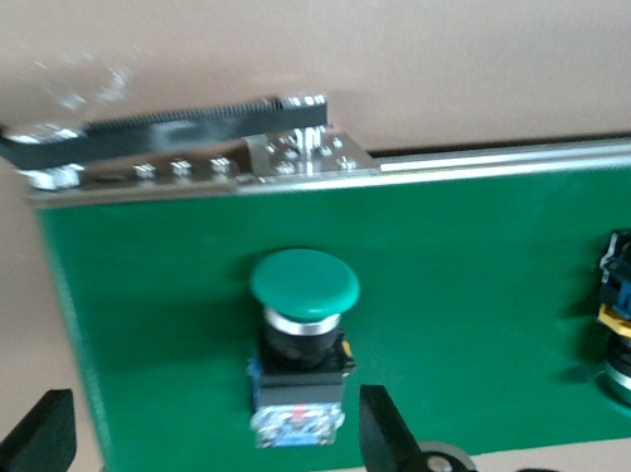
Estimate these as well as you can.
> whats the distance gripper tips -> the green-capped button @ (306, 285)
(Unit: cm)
Roughly 5.2 centimeters.
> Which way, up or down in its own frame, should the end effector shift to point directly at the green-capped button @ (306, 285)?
Up.
